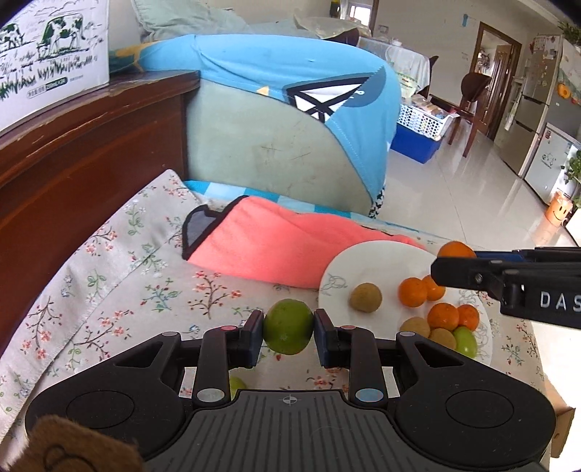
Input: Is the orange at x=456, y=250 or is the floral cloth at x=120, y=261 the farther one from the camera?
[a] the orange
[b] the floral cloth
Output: b
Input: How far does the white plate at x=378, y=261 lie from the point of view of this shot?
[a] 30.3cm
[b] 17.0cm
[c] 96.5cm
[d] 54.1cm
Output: a
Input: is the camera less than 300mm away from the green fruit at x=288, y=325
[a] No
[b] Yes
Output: b
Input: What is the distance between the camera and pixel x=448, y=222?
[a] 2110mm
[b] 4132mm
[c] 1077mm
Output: c
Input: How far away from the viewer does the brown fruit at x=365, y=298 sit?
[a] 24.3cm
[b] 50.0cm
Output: a
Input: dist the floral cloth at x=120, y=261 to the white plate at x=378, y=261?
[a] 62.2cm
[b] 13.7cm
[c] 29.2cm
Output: c
